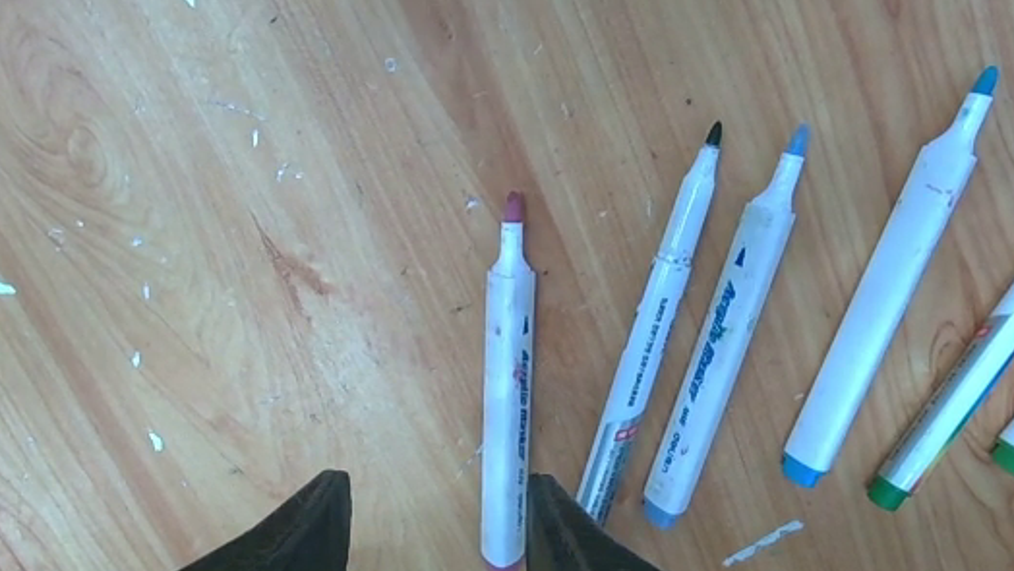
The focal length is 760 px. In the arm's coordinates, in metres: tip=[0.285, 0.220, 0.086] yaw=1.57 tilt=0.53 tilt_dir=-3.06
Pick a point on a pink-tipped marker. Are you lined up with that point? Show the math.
Pink-tipped marker: at (509, 281)
Where the gripper would land: (457, 380)
Gap right in the image ≈ 0.014 m
Gap up in the image ≈ 0.031 m
Image right, in the arm's axes = (cos(yaw), sin(yaw)) = (cos(1.57), sin(1.57)) = (0.001, 1.000)
Image up, in the arm's axes = (-sin(yaw), cos(yaw)) = (-1.000, 0.001)
Move = gap right × image right + gap up × image up = 0.014 × (0.001, 1.000) + 0.031 × (-1.000, 0.001) = (-0.031, 0.014) m
Target = tip + move = (0.285, 0.220) + (-0.031, 0.014) = (0.254, 0.234) m
Distance to move = √((-0.031)² + 0.014²) = 0.034 m
Lined up (within 0.02 m)? 0.034 ≥ 0.02, so no
